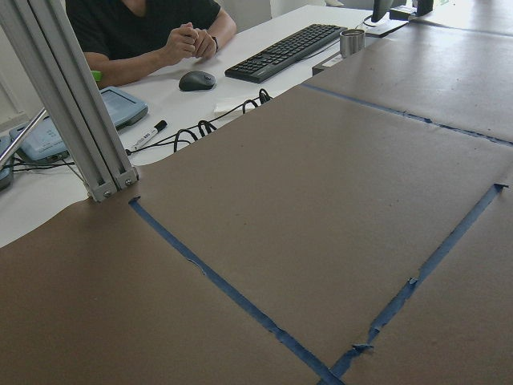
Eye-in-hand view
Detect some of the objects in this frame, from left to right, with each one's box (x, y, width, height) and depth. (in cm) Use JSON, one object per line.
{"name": "aluminum extrusion post", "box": [0, 0, 138, 201], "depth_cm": 38.2}
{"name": "black cable", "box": [2, 156, 73, 16], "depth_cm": 84.0}
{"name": "black cable", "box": [125, 88, 148, 68], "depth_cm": 75.2}
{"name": "black computer mouse", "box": [179, 71, 37, 20], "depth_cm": 101.7}
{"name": "black keyboard", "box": [225, 24, 121, 59], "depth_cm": 108.2}
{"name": "blue tape", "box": [301, 83, 212, 64], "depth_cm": 49.9}
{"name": "blue tape", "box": [331, 184, 177, 193], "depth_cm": 30.0}
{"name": "metal cup", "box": [340, 29, 25, 30], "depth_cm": 84.4}

